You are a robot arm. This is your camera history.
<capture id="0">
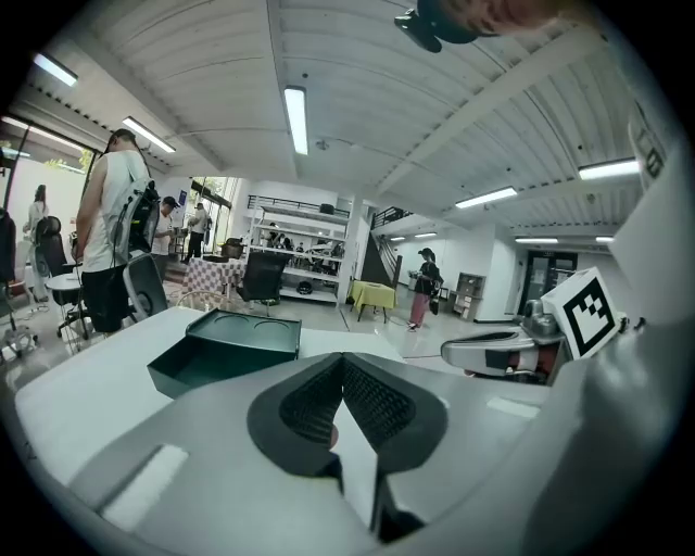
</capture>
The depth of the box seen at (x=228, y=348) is 0.27 metres.
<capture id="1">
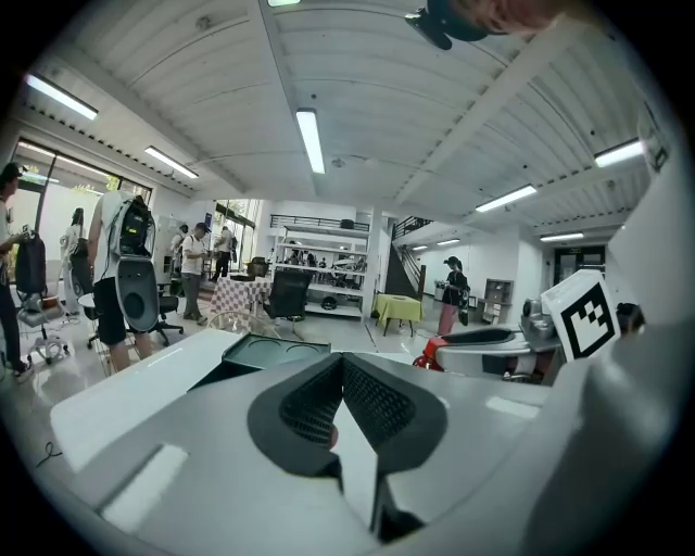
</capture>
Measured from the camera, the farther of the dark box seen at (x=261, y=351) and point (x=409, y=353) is point (x=409, y=353).
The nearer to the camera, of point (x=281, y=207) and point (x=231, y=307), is point (x=231, y=307).
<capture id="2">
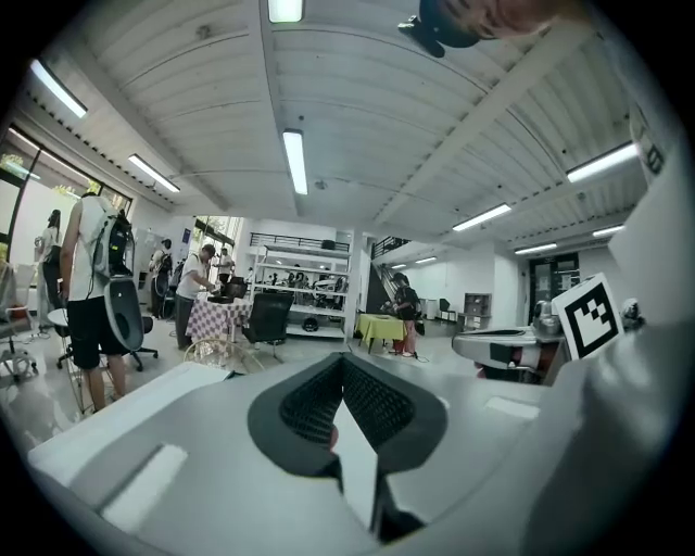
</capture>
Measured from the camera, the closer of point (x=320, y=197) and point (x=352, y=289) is point (x=320, y=197).
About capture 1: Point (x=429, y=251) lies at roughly 5.94 metres from the camera.
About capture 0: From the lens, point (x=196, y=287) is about 1.66 metres away.
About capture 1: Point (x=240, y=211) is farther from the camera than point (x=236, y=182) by 1.46 metres.
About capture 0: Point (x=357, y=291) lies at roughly 2.92 metres from the camera.
